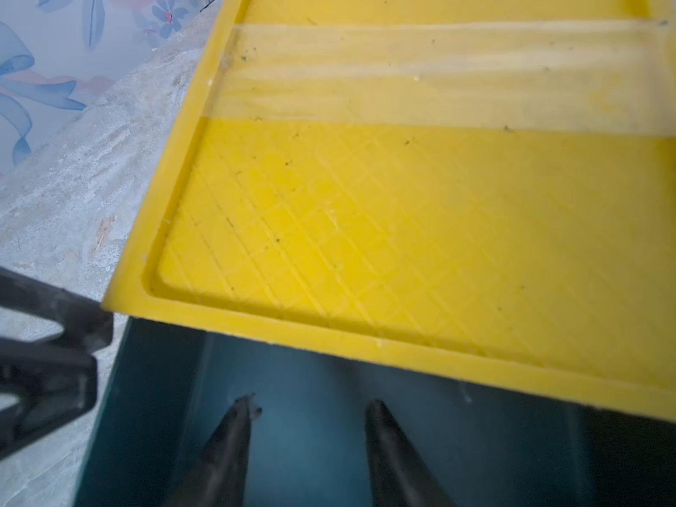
(1) Is the gap between the camera and the surface at (596, 34) smaller than 7 cm?
Solution: no
(2) Determine whether the surface at (275, 192) or the surface at (159, 25) is closer to the camera. Reply in plain English.
Solution: Between the surface at (275, 192) and the surface at (159, 25), the one that comes first in depth is the surface at (275, 192).
(3) Next, the distance between the surface at (596, 34) and the surface at (159, 25). Reply in plain English.
Solution: The segment joining the surface at (596, 34) and the surface at (159, 25) has a length of 62.6 cm.
(4) Estimate the distance from the camera to the surface at (499, 304). Reply in plain English.
Solution: The camera is separated from the surface at (499, 304) by 8.9 cm.
(5) Does the surface at (191, 213) fall at a range of less than 4.8 cm from the camera?
Solution: no
